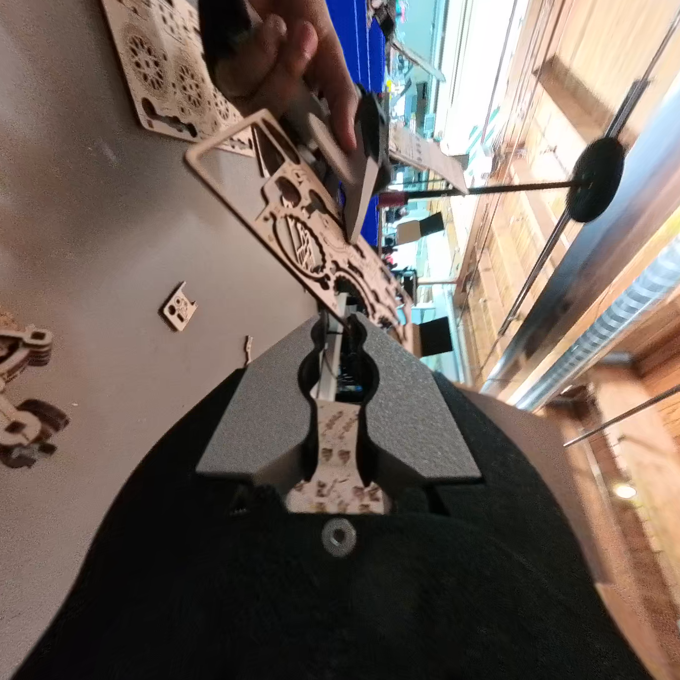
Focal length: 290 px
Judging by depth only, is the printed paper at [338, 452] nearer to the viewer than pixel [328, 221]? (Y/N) N
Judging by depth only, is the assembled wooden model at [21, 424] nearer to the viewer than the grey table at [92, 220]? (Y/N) Y
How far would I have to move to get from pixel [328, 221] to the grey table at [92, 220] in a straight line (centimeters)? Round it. 13 cm
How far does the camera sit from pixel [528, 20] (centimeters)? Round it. 440 cm
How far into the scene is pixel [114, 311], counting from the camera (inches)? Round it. 6 in
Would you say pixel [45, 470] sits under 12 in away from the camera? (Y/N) Y
